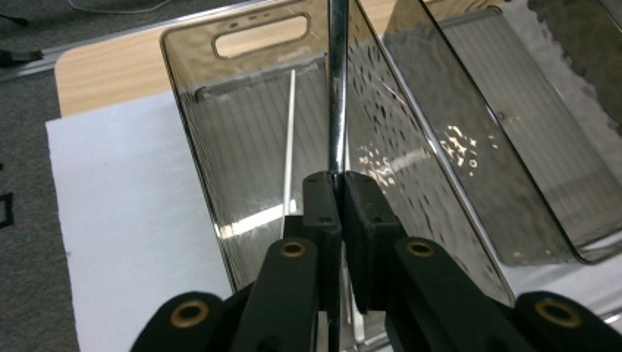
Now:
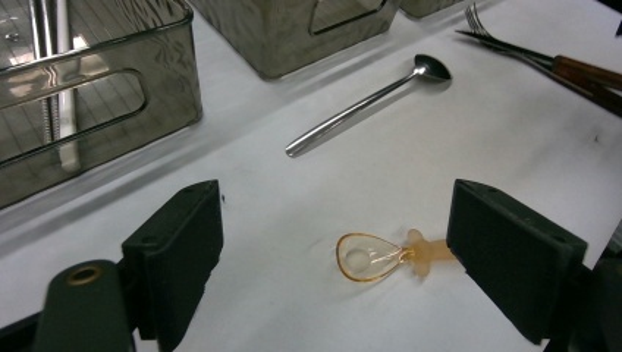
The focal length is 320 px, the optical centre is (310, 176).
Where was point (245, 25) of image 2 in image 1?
[511, 231]
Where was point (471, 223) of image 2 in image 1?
on the gripper
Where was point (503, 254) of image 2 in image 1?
on the gripper
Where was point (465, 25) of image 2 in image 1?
out of view
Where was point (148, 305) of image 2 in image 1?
on the gripper
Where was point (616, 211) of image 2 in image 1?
out of view
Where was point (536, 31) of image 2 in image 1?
out of view
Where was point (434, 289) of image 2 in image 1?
out of view
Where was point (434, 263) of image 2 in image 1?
out of view
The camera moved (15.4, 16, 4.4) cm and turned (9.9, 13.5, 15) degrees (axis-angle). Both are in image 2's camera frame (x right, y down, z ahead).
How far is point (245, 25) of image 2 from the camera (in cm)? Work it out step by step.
Same point in image 1: (511, 231)
Lens distortion: small
Corrected for the turn = (511, 231) rotated by (-9.9, -13.5, -15) degrees = (436, 239)
Disparity in y = 239 - 25 = 214 px
Pixels from centre = 239 - 176 = 63 px
Depth = (focal length × move down - pixels from centre × move ahead) / disparity = (320 × 16 - 63 × 4.4) / 214 = (5120 - 277.2) / 214 = 4842.8 / 214 = 22.6 cm
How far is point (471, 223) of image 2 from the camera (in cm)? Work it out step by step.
Same point in image 1: it moves with the camera, so can't triangulate
Estimated depth ≈ 8.6 cm
